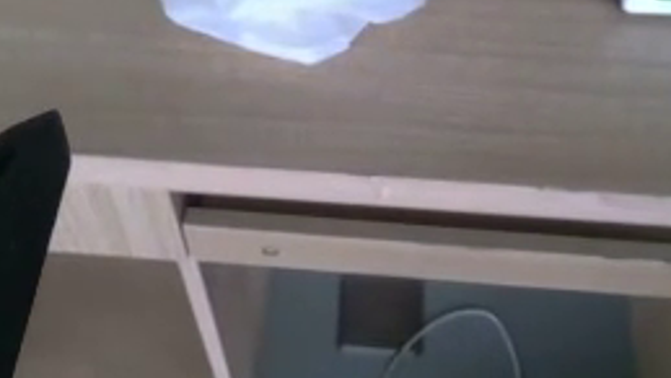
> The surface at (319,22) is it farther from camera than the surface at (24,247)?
Yes.
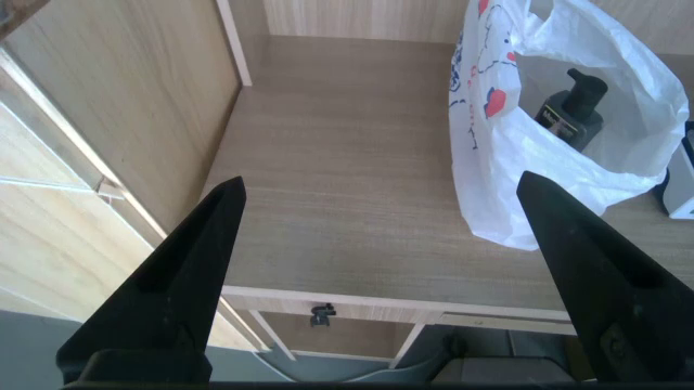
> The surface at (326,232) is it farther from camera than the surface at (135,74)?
Yes.
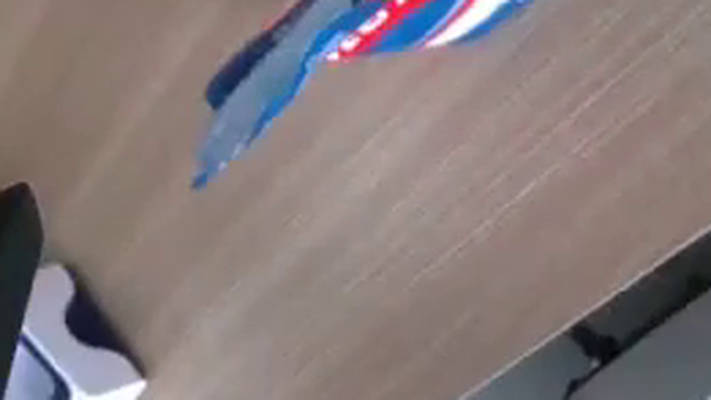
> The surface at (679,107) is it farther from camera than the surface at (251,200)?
No.
